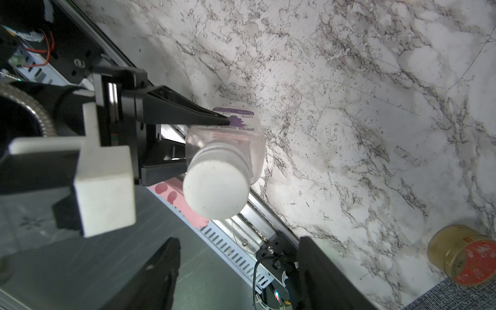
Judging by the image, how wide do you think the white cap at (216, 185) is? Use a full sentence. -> A gripper closing on the white cap at (216, 185) needs an opening of about 4 cm.
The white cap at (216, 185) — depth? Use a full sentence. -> The distance between the camera and the white cap at (216, 185) comes out to 11 cm.
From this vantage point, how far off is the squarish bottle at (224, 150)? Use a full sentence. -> Relative to the camera, the squarish bottle at (224, 150) sits at a depth of 11 cm.
